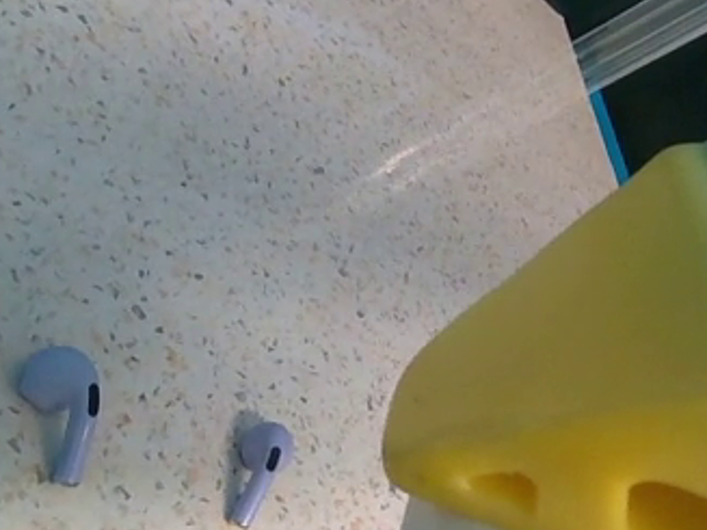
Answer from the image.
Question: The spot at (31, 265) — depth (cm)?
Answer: 22.5 cm

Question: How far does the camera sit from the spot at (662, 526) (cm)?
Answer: 6.0 cm

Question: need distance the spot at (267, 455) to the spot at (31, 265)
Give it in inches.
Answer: 3.1 in

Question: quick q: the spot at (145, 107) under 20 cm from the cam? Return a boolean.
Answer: false

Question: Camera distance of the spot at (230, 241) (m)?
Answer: 0.287 m

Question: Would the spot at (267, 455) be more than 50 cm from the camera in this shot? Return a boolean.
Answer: false

